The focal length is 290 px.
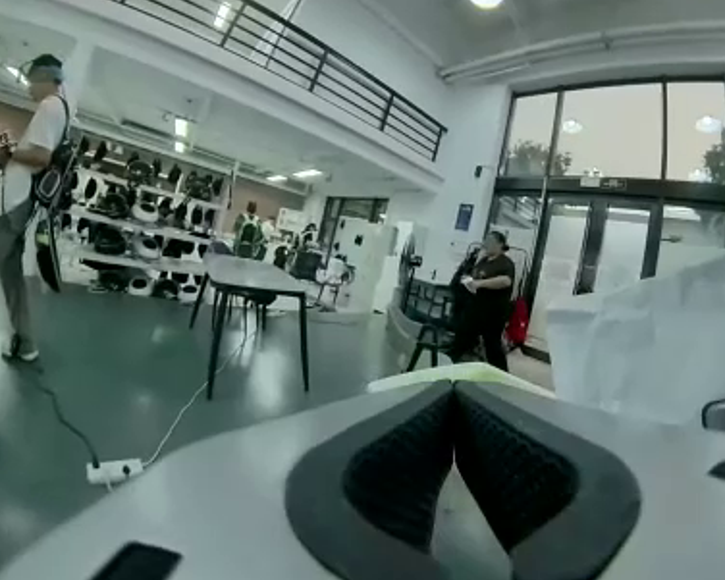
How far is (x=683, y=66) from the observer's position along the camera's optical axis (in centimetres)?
152.5

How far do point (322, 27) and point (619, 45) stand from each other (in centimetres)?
428.3

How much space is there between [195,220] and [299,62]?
2407 mm

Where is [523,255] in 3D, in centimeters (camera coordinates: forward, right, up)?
(355.4, 219.0, 44.0)

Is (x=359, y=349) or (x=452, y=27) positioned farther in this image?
(x=452, y=27)

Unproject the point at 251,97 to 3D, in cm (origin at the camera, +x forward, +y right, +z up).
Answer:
(299.0, -141.1, 214.7)

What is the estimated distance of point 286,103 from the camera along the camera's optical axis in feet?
10.507

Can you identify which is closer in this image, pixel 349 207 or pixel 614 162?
pixel 614 162

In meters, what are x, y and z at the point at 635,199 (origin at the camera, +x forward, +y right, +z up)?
(2.470, 3.360, 1.059)

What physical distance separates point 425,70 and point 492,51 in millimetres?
1301

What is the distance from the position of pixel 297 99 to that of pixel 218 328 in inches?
113.06

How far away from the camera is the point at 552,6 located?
8.089 feet

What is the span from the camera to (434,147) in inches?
188.52

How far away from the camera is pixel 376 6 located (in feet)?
11.165

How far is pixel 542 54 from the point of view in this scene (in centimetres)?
290.0

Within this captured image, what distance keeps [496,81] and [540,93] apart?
83.4 cm

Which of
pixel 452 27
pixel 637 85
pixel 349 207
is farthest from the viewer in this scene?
pixel 349 207

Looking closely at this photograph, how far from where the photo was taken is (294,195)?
23.900 feet

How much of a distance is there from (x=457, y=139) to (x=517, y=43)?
2.040 metres

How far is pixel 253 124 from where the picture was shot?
11.971ft

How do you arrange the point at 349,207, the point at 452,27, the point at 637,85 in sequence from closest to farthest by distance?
1. the point at 637,85
2. the point at 452,27
3. the point at 349,207

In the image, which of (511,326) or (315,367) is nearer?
(315,367)

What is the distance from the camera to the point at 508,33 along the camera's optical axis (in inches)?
135.75
